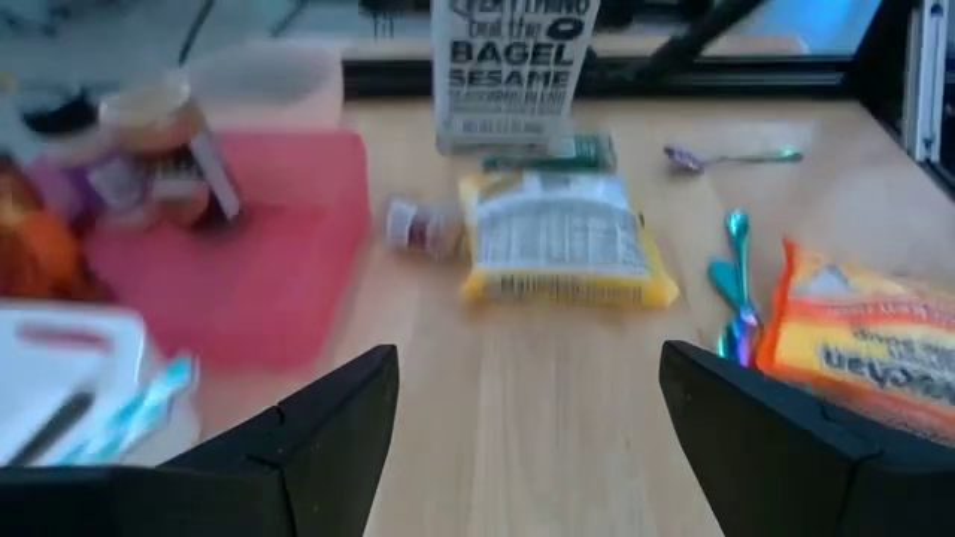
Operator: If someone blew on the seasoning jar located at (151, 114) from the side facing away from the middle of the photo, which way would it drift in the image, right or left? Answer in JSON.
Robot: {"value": "right"}
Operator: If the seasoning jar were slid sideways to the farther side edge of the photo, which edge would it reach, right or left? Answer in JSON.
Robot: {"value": "right"}
